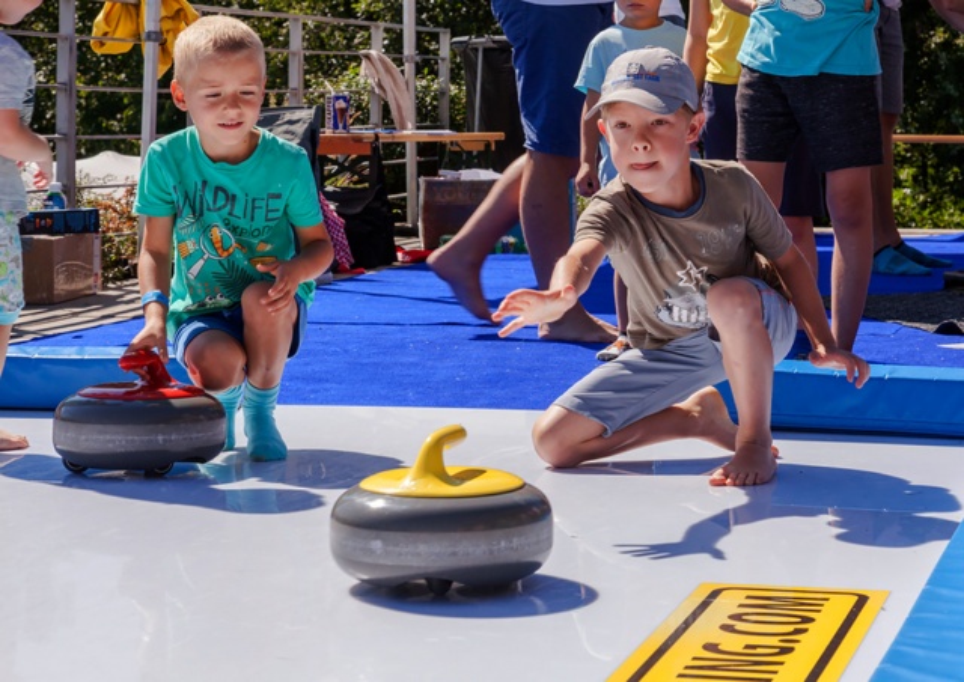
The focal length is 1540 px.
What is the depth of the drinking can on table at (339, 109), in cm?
917.2
